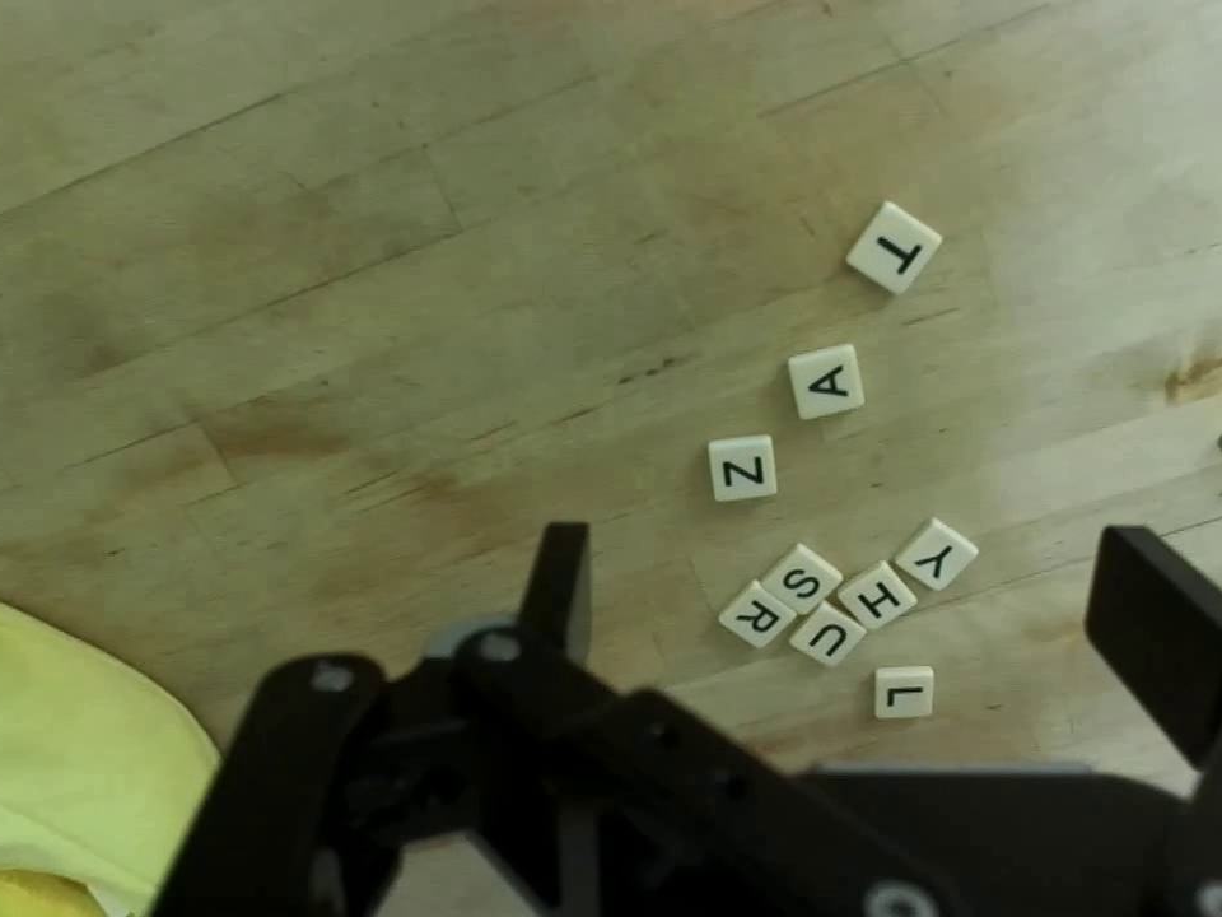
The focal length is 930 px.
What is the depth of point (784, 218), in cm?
24.9
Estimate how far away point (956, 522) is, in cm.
28.8
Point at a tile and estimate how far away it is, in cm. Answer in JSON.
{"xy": [894, 246], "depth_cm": 24.7}
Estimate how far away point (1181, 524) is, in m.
0.29
